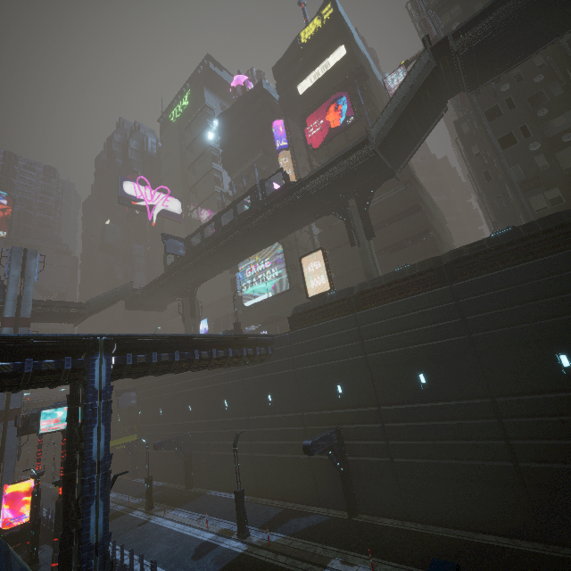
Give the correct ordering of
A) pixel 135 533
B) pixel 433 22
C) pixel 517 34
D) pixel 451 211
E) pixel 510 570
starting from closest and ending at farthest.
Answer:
pixel 510 570 → pixel 517 34 → pixel 135 533 → pixel 433 22 → pixel 451 211

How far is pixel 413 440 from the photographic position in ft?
53.4

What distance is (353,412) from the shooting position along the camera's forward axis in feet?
60.7

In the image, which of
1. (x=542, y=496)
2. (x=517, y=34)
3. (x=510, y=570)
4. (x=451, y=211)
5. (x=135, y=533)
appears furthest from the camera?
(x=451, y=211)

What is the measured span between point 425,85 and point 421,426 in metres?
22.2

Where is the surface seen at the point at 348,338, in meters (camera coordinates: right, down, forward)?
(4.28, 3.61, 19.41)

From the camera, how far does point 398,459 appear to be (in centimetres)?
1653

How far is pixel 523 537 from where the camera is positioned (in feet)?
42.6

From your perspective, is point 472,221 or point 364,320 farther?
point 472,221

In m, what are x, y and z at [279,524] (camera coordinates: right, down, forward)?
(-0.37, 15.07, 18.03)

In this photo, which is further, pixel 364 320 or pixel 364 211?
pixel 364 211

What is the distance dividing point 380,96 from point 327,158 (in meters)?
14.0

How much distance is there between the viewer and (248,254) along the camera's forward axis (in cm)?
3431

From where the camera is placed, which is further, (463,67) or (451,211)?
(451,211)

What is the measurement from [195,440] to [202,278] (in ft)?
62.4

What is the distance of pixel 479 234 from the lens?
78062mm

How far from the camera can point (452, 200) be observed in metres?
74.0

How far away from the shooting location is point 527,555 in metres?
11.9

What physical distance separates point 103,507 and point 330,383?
45.0ft

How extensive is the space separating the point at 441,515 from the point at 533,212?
21599mm

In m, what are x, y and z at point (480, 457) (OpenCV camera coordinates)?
(9.62, 8.47, 14.09)

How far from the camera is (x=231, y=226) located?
30.4m

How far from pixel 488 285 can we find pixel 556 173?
46.4 ft
